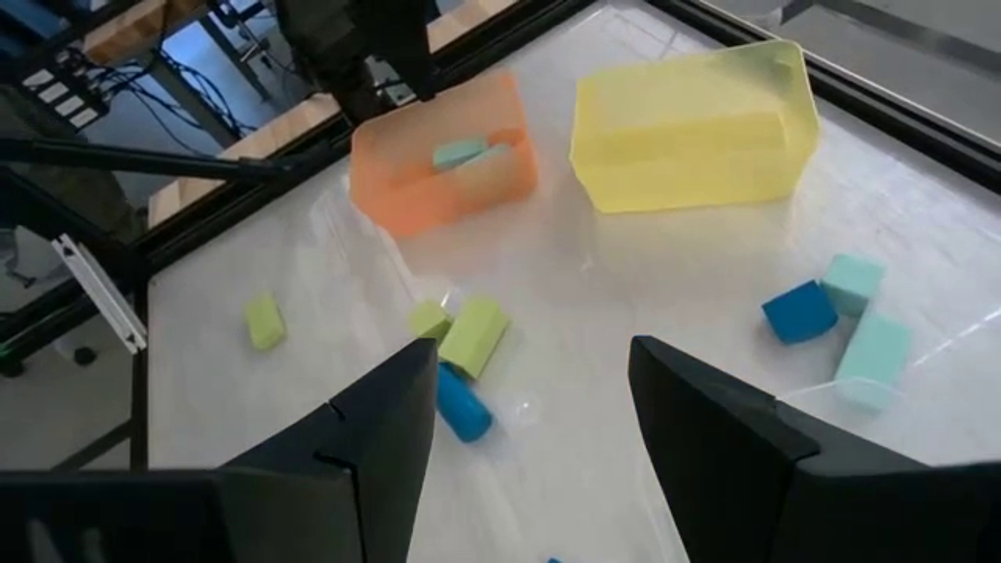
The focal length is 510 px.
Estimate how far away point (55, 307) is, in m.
0.672
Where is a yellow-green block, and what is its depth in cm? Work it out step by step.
Position in the image: (477, 327)
Edge pixels: (457, 366), (492, 301)
Size in the image = √((492 − 457)² + (366 − 301)²) = 74 px
True size ≈ 6.1 cm
Distance from the camera = focal length × true size ÷ size in the image = 510 × 6.1 ÷ 74 = 42.0 cm
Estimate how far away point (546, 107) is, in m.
0.581
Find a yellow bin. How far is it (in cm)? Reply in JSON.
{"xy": [696, 124], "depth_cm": 48.4}
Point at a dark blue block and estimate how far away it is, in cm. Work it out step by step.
Position in the image: (801, 313)
Edge pixels: (789, 291), (812, 337)
Size in the image = √((812 − 789)² + (337 − 291)²) = 51 px
True size ≈ 3.4 cm
Distance from the camera = focal length × true size ÷ size in the image = 510 × 3.4 ÷ 51 = 34.0 cm
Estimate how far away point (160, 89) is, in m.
1.524
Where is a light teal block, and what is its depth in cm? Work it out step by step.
Position in the image: (853, 276)
Edge pixels: (840, 311), (859, 258)
Size in the image = √((859 − 840)² + (311 − 258)²) = 56 px
True size ≈ 3.8 cm
Distance from the camera = focal length × true size ÷ size in the image = 510 × 3.8 ÷ 56 = 34.6 cm
